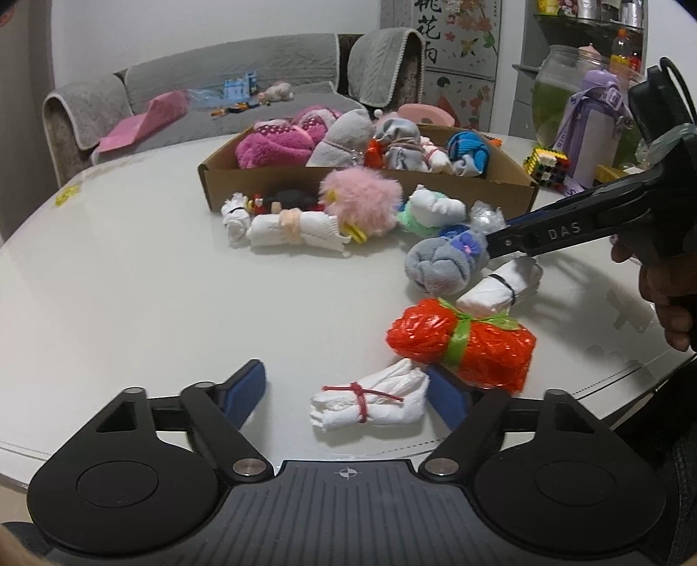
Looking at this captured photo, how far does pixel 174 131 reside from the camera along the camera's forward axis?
40.15 inches

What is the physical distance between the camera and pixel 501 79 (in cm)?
119.5

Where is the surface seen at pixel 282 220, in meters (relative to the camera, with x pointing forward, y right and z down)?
(0.232, -0.048, -0.056)

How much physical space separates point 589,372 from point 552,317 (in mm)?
50

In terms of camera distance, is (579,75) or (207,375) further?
(579,75)

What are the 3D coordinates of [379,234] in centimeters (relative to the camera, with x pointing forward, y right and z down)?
(24.2, 2.4, -4.7)

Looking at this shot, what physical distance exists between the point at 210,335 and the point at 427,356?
0.124 meters

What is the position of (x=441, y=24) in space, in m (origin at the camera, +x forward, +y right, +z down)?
(1.022, 0.419, -1.206)

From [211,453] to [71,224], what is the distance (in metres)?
0.426

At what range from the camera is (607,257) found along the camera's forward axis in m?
0.262

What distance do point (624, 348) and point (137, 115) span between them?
176.1 cm

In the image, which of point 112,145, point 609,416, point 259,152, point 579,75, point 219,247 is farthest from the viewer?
point 112,145

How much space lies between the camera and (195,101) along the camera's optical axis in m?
1.128

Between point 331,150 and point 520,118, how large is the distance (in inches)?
53.59

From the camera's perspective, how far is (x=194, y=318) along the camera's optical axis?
0.632 feet

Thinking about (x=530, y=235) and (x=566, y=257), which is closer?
(x=530, y=235)

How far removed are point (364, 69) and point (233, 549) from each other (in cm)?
143.4

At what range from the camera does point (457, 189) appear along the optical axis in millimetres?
264

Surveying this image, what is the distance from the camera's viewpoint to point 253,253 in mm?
244

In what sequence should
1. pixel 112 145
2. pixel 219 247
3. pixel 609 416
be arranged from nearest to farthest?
pixel 609 416 → pixel 219 247 → pixel 112 145

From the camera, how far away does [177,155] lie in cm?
47.1

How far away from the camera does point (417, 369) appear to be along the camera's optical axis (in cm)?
13.2

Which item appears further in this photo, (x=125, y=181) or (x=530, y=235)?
(x=125, y=181)
